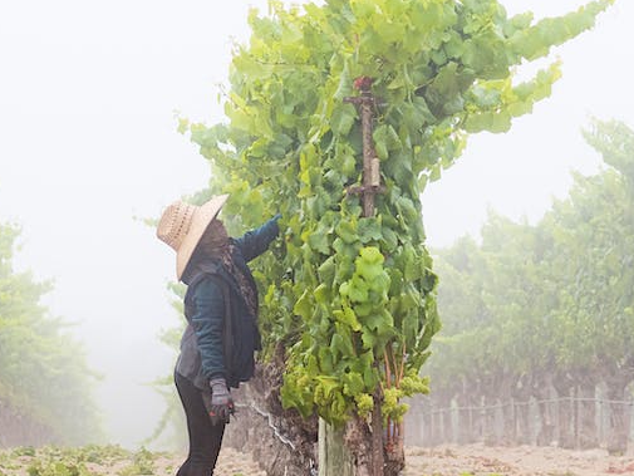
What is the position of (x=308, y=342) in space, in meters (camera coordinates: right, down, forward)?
(-0.05, 0.60, 8.27)

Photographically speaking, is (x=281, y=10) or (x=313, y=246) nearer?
(x=313, y=246)

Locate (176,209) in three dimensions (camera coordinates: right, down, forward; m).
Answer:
(-0.97, -0.20, 9.81)

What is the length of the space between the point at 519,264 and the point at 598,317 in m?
8.52

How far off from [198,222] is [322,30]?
5.77ft

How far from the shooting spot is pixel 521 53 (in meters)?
8.35

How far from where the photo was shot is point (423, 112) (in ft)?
27.2

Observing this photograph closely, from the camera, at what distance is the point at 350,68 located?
8.13m

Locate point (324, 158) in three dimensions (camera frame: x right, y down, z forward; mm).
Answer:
(46, -466, 8308)

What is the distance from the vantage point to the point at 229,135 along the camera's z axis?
1177 cm

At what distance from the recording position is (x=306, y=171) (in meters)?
8.31

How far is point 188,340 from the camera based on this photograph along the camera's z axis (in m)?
10.2

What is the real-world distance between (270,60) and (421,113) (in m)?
2.22

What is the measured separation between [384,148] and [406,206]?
1.16 feet

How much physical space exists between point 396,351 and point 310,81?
7.18 feet

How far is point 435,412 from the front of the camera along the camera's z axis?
50024 mm

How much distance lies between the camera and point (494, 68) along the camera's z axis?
837cm

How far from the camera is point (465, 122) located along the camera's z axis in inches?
342

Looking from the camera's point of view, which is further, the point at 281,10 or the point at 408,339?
the point at 281,10

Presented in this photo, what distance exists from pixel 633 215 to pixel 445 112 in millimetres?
16165
